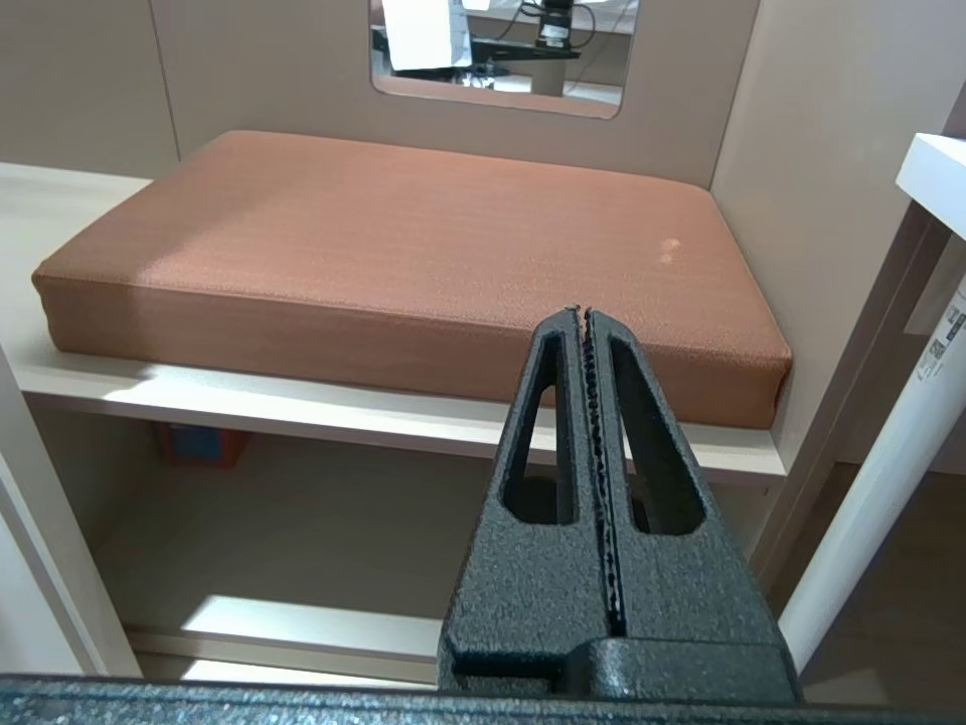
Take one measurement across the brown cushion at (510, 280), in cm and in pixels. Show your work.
Physical size ≈ 64.5 cm
Edges: (84, 231), (769, 310)
Size in pixels = √((769 − 84)² + (310 − 231)²) = 690 px
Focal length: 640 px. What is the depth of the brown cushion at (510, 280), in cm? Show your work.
Depth = focal length × physical size ÷ size in pixels = 640 × 64.5 ÷ 690 = 59.8 cm
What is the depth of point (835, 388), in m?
0.501
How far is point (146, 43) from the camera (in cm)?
81.4
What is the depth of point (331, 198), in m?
0.703
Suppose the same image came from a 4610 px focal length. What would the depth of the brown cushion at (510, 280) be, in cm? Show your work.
Depth = focal length × physical size ÷ size in pixels = 4610 × 64.5 ÷ 690 = 430.9 cm
